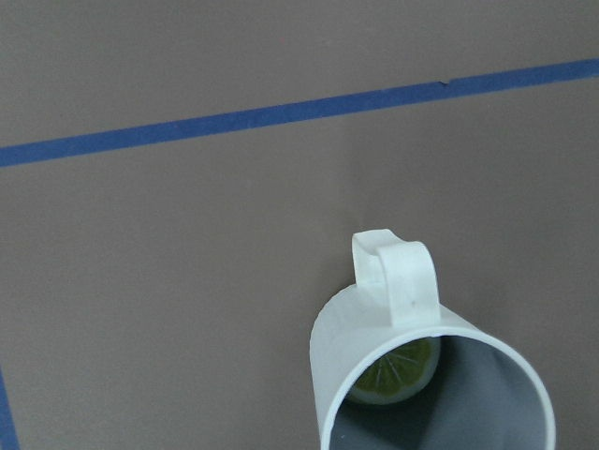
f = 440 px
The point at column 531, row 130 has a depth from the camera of 24 cm.
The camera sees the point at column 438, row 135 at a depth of 24 cm.
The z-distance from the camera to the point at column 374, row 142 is 24 cm.
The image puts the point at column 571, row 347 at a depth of 25 cm.
